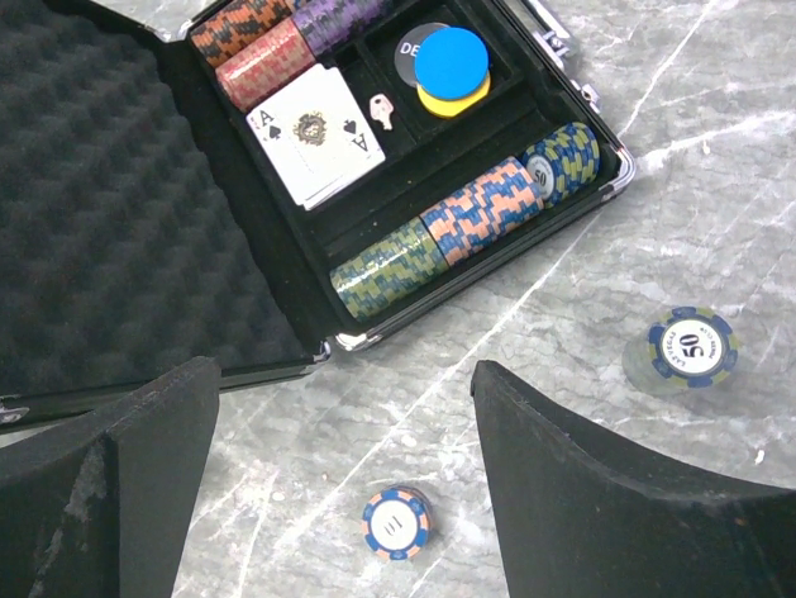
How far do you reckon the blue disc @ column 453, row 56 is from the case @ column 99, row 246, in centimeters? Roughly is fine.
Looks like 26 centimeters.
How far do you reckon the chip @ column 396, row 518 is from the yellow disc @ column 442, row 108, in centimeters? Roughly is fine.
Looks like 27 centimeters.
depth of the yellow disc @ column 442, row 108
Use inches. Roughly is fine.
Looks like 15 inches.
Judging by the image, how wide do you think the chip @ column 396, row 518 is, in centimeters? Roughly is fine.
About 4 centimeters.
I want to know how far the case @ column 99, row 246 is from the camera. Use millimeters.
I'd estimate 276 millimeters.
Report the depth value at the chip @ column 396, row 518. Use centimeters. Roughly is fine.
Its depth is about 33 centimeters.
